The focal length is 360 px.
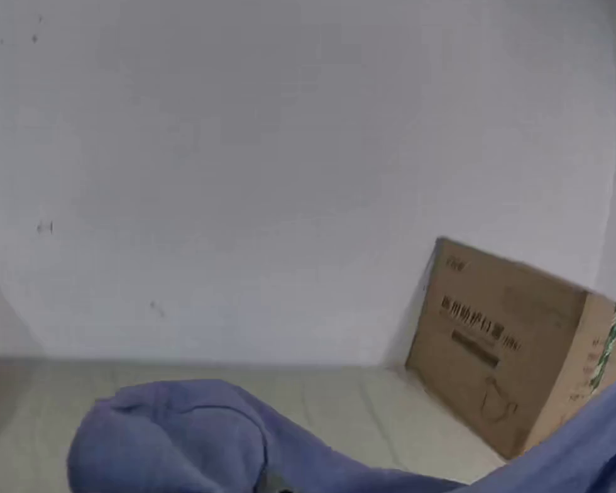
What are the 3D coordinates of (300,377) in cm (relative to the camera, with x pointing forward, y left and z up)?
(104.8, 1.5, -39.9)

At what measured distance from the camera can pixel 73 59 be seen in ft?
2.504

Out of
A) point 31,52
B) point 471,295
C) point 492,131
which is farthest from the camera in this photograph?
point 492,131

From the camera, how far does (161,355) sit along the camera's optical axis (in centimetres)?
98.0

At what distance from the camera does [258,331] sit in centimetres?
108.2

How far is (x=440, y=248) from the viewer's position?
1.265 m

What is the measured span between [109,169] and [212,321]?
53.1 cm

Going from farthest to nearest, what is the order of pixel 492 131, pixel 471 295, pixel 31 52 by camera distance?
1. pixel 492 131
2. pixel 471 295
3. pixel 31 52

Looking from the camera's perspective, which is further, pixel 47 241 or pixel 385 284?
pixel 385 284

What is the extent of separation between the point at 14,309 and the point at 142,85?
0.742 m

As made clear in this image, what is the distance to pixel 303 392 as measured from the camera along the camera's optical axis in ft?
3.153

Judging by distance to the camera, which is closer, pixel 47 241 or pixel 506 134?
pixel 47 241

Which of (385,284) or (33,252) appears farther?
(385,284)

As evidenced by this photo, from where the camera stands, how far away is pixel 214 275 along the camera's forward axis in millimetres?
1005

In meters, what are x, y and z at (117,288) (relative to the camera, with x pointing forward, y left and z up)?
(0.907, 0.533, -0.102)

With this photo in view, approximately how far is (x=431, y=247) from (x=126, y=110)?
106.2 centimetres

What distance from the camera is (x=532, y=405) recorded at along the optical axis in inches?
30.75

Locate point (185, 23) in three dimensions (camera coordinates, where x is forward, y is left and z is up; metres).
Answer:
(0.856, 0.300, 0.642)

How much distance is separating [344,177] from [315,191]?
0.340ft

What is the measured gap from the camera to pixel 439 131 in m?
1.185

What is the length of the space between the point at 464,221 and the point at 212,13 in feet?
3.526

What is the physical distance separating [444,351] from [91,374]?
3.677ft

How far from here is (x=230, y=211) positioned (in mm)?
992
